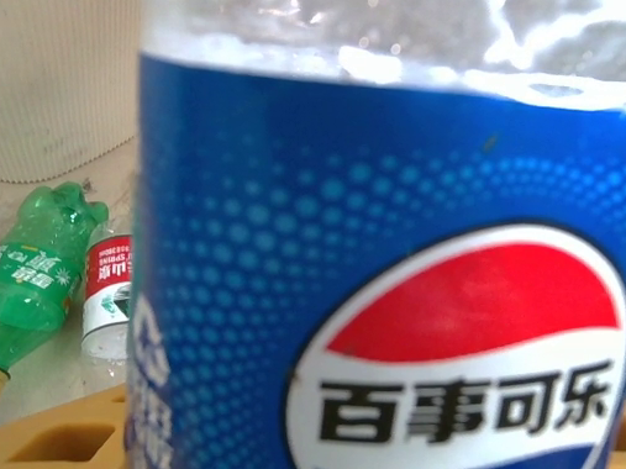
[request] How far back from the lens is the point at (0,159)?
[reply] I'd say 403 mm.
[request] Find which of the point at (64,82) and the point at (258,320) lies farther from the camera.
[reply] That would be the point at (64,82).
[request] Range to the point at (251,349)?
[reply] It's 51 mm away.
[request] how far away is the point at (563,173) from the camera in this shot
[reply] The point at (563,173) sits about 47 mm away.
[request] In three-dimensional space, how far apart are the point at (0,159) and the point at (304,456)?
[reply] Roughly 445 mm.
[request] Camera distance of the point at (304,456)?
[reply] 52 mm, roughly.
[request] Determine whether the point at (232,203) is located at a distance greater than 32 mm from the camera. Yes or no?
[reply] Yes.
